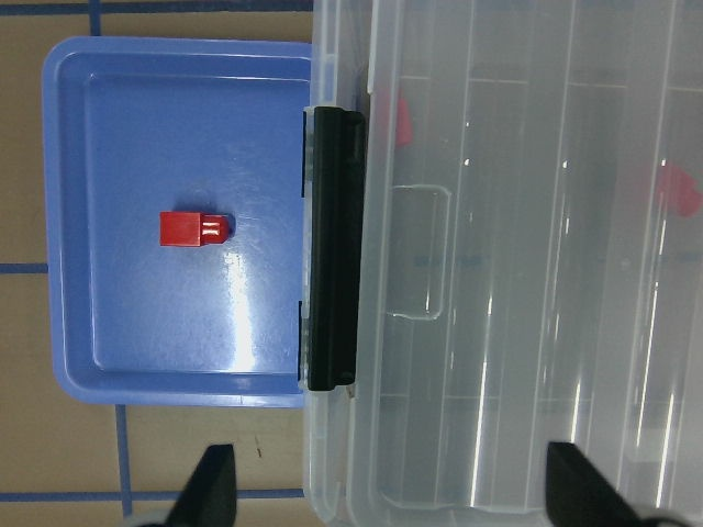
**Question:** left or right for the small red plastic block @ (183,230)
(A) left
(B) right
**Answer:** (A) left

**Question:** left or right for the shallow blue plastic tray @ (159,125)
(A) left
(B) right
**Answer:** (A) left

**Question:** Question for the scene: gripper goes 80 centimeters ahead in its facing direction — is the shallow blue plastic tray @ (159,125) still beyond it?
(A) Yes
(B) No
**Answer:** (B) No

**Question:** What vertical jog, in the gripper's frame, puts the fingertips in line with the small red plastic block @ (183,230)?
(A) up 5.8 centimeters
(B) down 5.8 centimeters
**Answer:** (A) up 5.8 centimeters

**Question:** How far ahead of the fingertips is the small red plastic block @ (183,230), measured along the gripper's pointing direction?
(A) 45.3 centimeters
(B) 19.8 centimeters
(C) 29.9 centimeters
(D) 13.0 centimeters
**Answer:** (C) 29.9 centimeters

